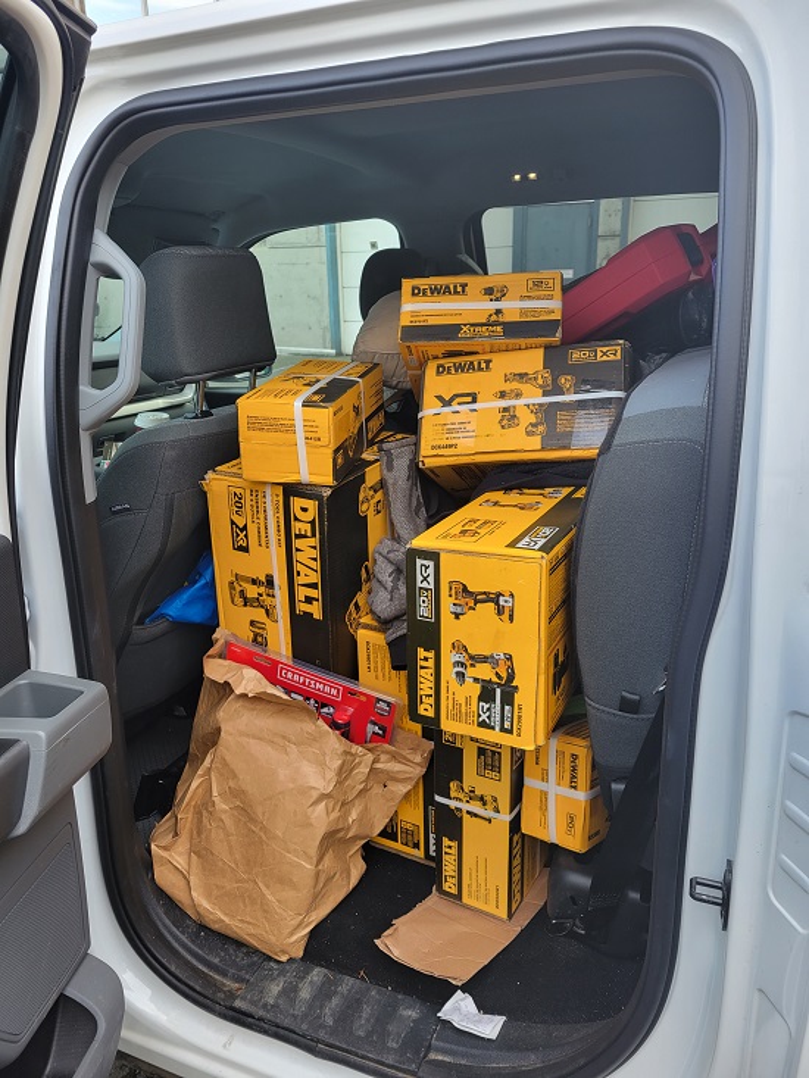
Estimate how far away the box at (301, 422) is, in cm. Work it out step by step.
Edges: (237, 420), (383, 420)
Actual size ≈ 26.1 cm
Apparent size = 383 − 237 = 146 px
Focal length ≈ 810 px
Distance = focal length × actual size / apparent size = 810 × 26.1 / 146 = 144.8 cm
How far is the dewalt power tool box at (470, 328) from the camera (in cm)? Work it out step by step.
Edges: (398, 335), (562, 327)
Actual size ≈ 32.3 cm
Apparent size = √((562 − 398)² + (335 − 327)²) = 164 px
Distance = focal length × actual size / apparent size = 810 × 32.3 / 164 = 159.5 cm
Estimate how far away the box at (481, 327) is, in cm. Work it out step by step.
Edges: (398, 332), (562, 323)
Actual size ≈ 32.3 cm
Apparent size = √((562 − 398)² + (332 − 323)²) = 164 px
Distance = focal length × actual size / apparent size = 810 × 32.3 / 164 = 159.5 cm
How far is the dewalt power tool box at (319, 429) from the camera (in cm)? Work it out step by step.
Edges: (237, 421), (383, 421)
Actual size ≈ 26.2 cm
Apparent size = 383 − 237 = 146 px
Distance = focal length × actual size / apparent size = 810 × 26.2 / 146 = 145.4 cm
